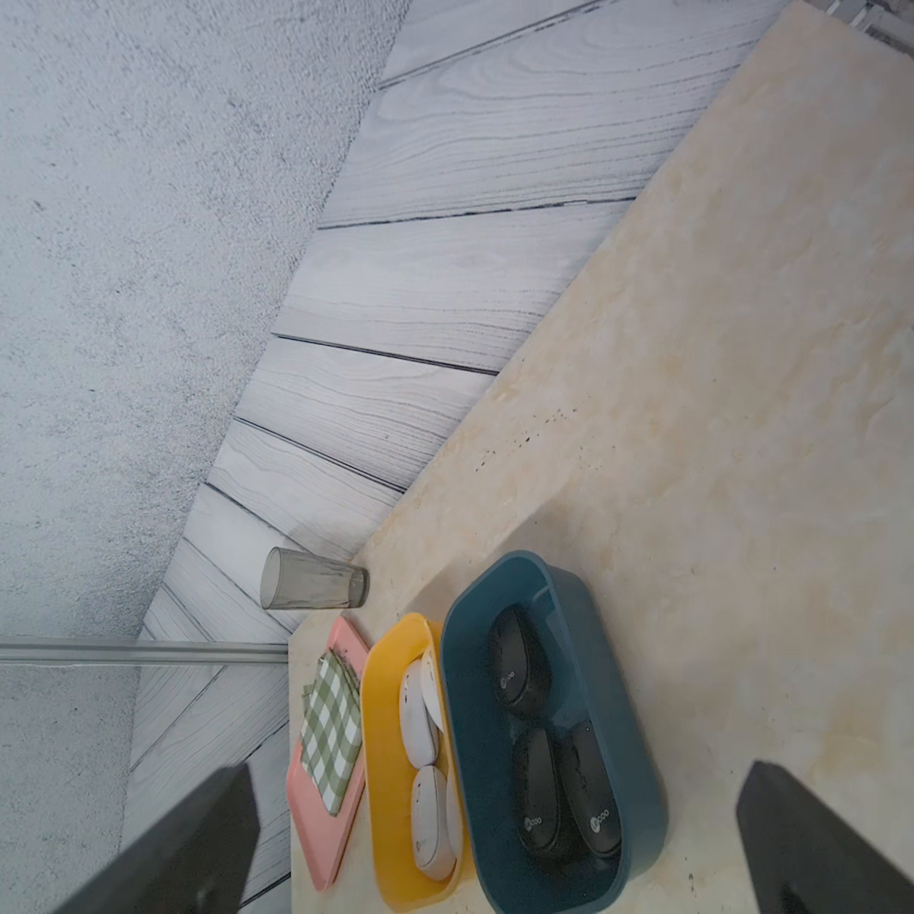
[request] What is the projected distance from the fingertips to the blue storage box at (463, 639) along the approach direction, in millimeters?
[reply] roughly 322 millimeters
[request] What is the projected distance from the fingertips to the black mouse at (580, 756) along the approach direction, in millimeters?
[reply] roughly 200 millimeters
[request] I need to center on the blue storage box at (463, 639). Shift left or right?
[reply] left
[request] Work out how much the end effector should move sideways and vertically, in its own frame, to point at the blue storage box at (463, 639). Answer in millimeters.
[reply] 41 millimeters to the left; 266 millimeters down
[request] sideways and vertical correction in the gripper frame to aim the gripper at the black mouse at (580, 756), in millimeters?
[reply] 58 millimeters to the right; 261 millimeters down
